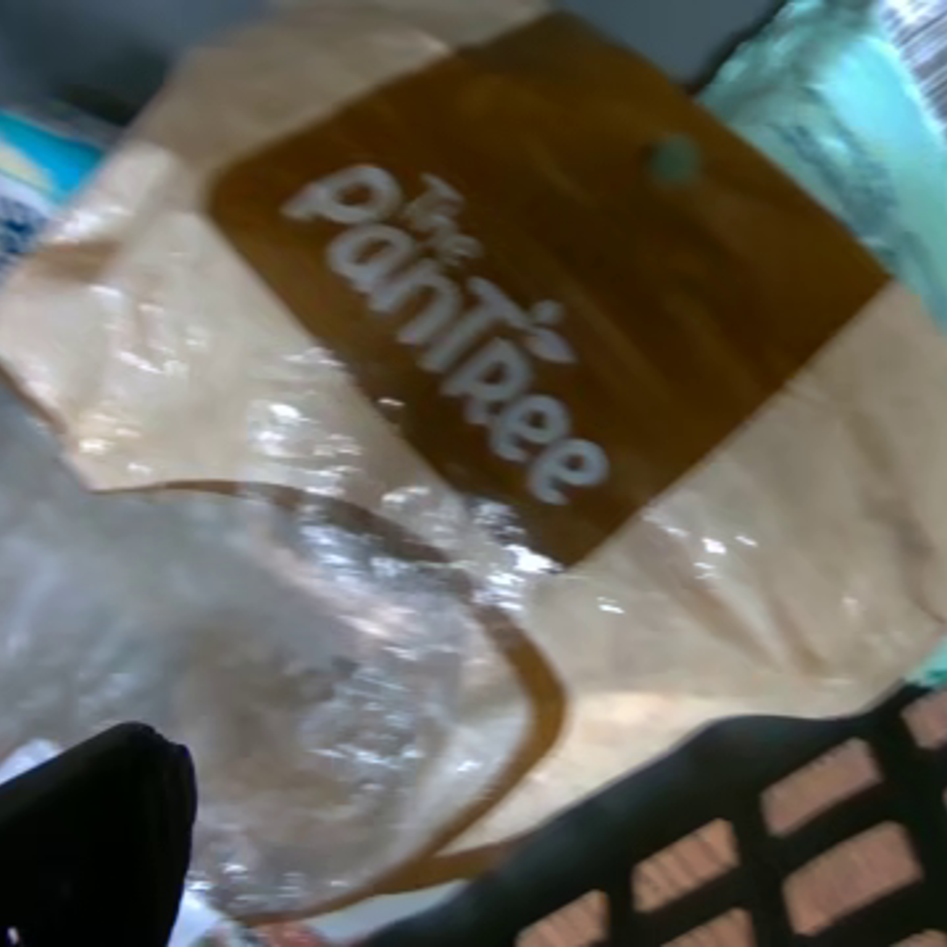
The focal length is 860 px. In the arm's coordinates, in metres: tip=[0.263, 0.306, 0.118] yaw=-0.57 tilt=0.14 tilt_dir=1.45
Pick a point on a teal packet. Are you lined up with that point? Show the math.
Teal packet: at (914, 101)
Going straight down, the gripper lands at: (597, 636)
Error right in the image ≈ 0.050 m
Error up in the image ≈ 0.077 m
Image right, in the arm's axes = (cos(yaw), sin(yaw)) = (cos(-0.57), sin(-0.57)) = (0.842, -0.540)
Image up, in the arm's axes = (-sin(yaw), cos(yaw)) = (0.540, 0.842)
Move = error right * image right + error up * image up = 0.050 * (0.842, -0.540) + 0.077 * (0.540, 0.842) = (0.084, 0.038) m
Target = tip + move = (0.263, 0.306) + (0.084, 0.038) = (0.347, 0.344) m
Distance to move = sqrt(0.084^2 + 0.038^2) = 0.092 m
Lined up (within 0.02 m)? 0.092 >= 0.02, so no
